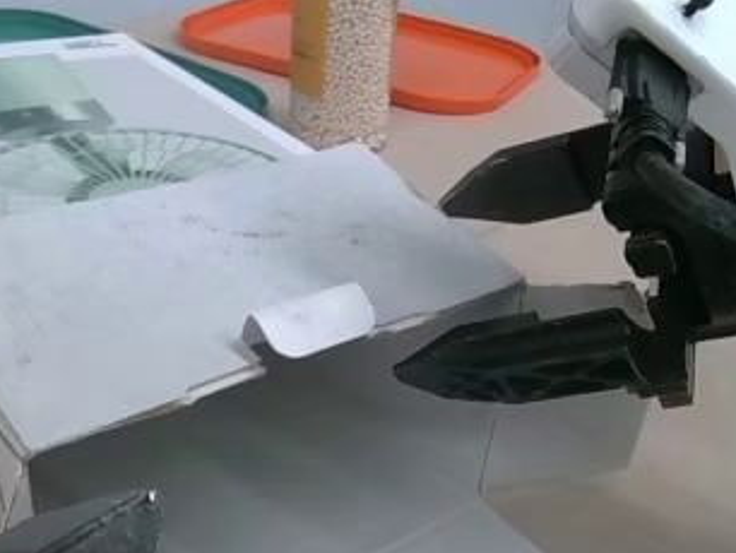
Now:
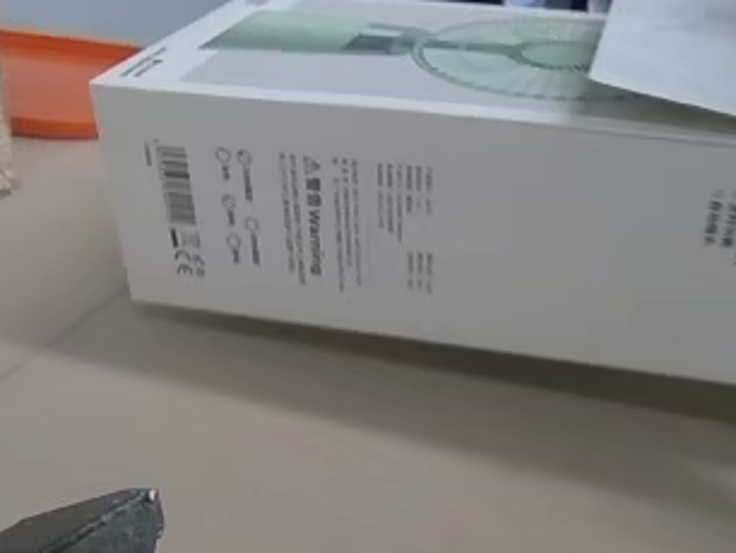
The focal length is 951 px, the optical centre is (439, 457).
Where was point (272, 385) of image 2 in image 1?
hidden
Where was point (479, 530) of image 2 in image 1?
[718, 503]
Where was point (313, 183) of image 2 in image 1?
hidden
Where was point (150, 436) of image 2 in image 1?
hidden
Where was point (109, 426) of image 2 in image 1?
hidden
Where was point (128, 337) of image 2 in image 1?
hidden
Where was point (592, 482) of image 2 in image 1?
out of view
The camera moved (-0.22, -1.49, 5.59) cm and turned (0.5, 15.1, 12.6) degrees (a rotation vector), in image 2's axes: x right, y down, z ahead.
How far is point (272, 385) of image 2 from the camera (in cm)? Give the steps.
In image 1: hidden, so can't triangulate
Estimated depth ≈ 34.0 cm
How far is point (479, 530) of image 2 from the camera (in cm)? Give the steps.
In image 1: (718, 503)
Lens distortion: small
With the camera's turn undone = (718, 503) rotated by (-0.5, -15.1, -12.6) degrees = (466, 477)
Shift in y = 477 - 530 = -53 px
Pixels from centre = 477 - 457 = 20 px
Depth = (focal length · move down - pixels from centre · move ahead) / shift = (951 · (-1.49) - 20 · 5.59) / (-53) = (-1416.99 - 111.8) / (-53) = -1528.79 / (-53) = 28.8 cm
